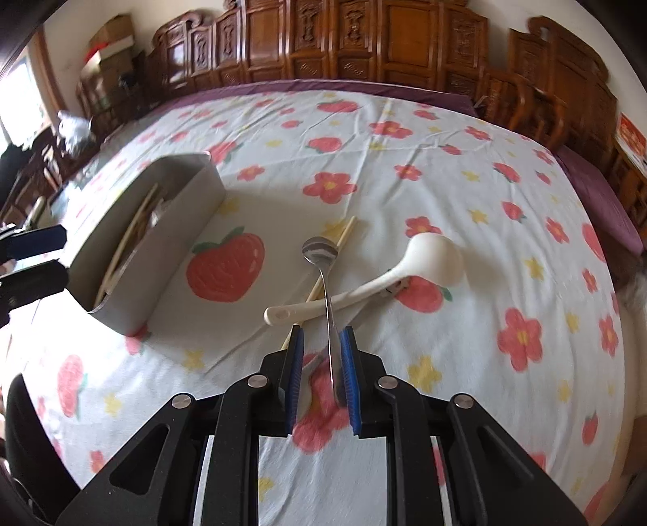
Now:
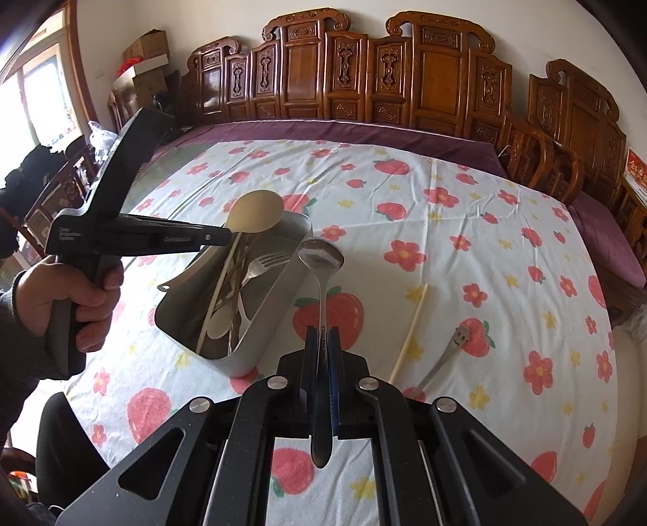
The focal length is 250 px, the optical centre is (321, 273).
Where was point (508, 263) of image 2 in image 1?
[474, 196]
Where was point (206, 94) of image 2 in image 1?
[171, 69]
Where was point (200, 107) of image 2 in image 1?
[166, 82]
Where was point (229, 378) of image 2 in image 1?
[124, 337]
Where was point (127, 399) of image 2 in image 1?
[57, 369]
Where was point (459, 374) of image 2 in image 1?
[392, 337]
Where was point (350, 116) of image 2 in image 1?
[315, 75]
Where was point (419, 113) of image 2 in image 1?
[388, 67]
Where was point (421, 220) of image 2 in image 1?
[359, 150]
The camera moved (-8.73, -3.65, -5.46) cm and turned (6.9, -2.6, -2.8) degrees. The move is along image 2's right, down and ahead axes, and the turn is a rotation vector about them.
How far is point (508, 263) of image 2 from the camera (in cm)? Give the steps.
Match in image 1: (474, 196)
Lens distortion: too large to triangulate
Depth by eye ≈ 29.7 cm
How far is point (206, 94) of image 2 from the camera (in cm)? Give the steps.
Match in image 1: (171, 69)
Lens distortion: too large to triangulate
Depth by eye ≈ 125.5 cm
